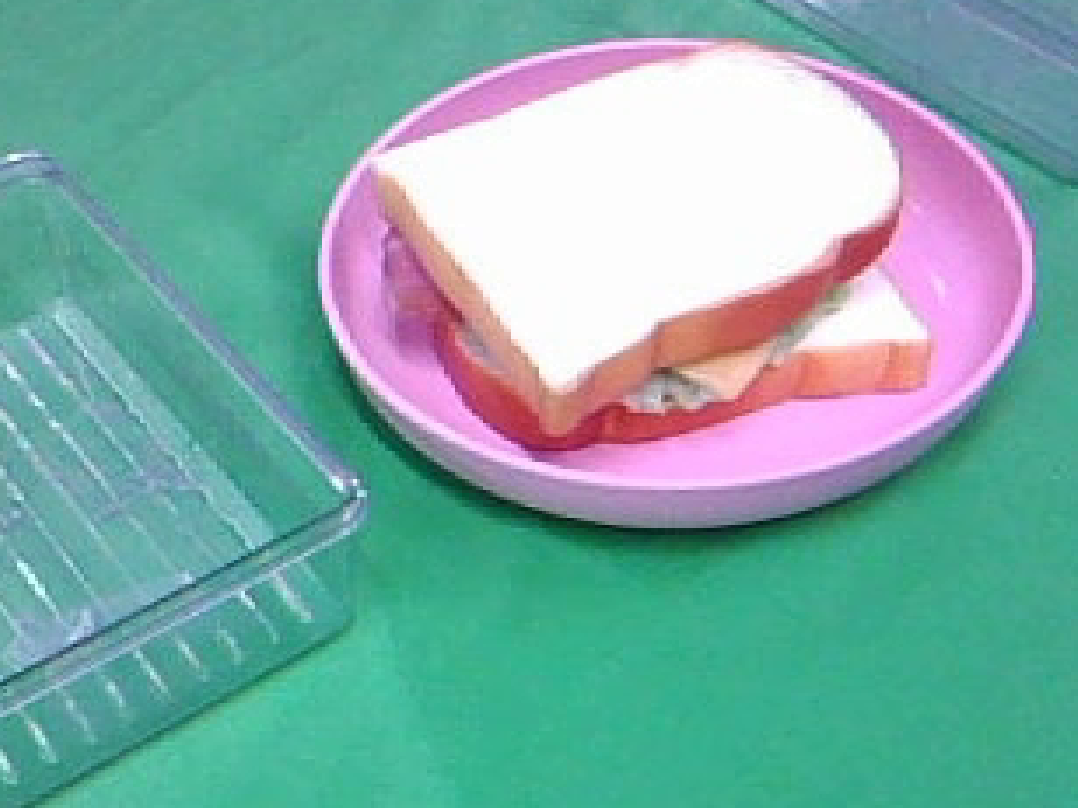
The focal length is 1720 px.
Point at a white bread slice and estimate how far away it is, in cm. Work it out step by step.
Pixel: (645, 218)
Edges: (452, 304), (859, 108)
Size in the image = √((859 − 452)² + (304 − 108)²) = 452 px
Actual size ≈ 13.8 cm
Depth = focal length × actual size ÷ size in the image = 1720 × 13.8 ÷ 452 = 52.5 cm
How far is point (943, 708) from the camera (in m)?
0.440
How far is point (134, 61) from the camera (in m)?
0.651
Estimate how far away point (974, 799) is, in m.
0.422
